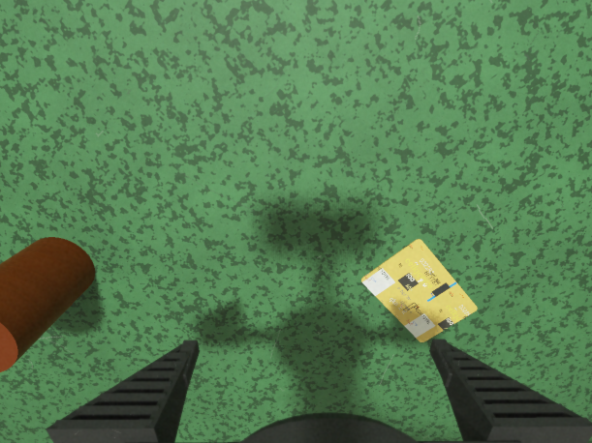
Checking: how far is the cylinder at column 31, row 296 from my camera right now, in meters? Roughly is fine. roughly 0.19 m
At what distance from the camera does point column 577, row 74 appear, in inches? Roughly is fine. roughly 8 in
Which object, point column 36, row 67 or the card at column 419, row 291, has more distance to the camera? the card at column 419, row 291
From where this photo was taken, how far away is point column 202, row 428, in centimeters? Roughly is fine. roughly 32 cm
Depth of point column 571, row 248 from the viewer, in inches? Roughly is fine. roughly 9 in
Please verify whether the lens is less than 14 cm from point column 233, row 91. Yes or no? no
